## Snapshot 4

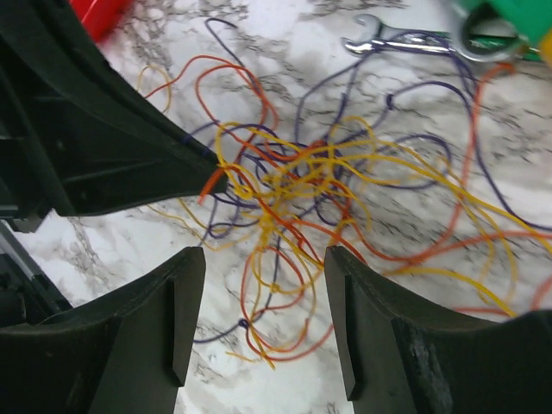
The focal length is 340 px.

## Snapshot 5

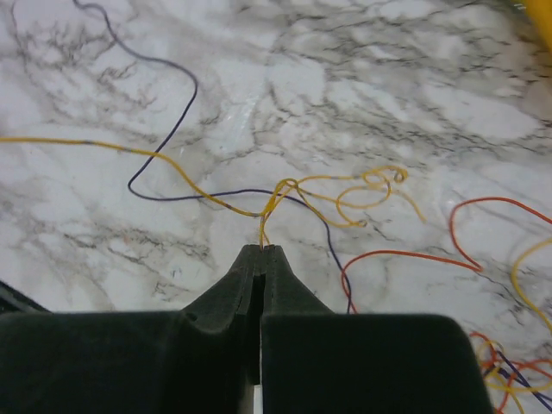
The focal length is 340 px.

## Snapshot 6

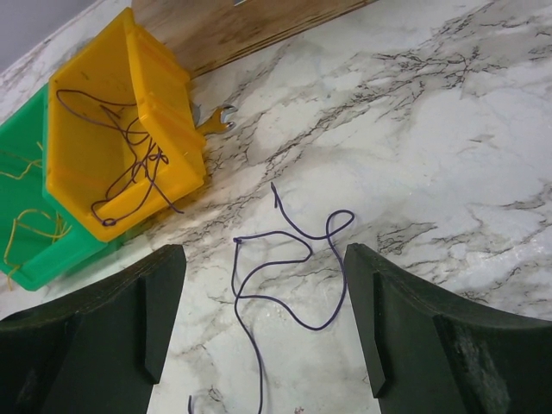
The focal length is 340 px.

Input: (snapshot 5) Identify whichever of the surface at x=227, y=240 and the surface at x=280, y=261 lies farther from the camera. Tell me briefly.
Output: Looks like the surface at x=227, y=240.
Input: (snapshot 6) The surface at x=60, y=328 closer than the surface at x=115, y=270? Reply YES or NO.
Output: YES
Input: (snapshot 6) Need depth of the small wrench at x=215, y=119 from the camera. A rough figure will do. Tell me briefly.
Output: I'd estimate 340 mm.
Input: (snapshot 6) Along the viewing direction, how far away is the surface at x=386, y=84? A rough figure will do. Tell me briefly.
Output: It's about 271 mm away.
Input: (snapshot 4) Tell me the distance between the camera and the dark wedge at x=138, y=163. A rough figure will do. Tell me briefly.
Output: 171 mm from the camera.
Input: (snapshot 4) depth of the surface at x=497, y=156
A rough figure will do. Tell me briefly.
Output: 178 mm, roughly.
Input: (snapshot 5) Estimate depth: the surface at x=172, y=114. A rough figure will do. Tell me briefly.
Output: It's about 255 mm away.
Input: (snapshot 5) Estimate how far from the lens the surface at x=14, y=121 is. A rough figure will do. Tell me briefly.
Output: Approximately 277 mm.
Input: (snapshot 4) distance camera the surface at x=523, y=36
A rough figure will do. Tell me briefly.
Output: That's 145 mm.
